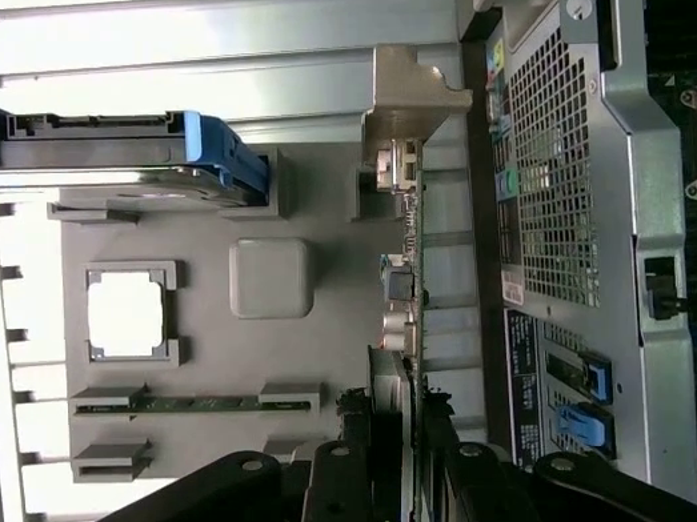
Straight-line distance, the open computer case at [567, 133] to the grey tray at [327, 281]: 17.0 centimeters.
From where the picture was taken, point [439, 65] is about 32.5 centimeters away.
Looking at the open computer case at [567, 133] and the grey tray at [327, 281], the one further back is the grey tray.
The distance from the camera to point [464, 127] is 31.4 centimeters.
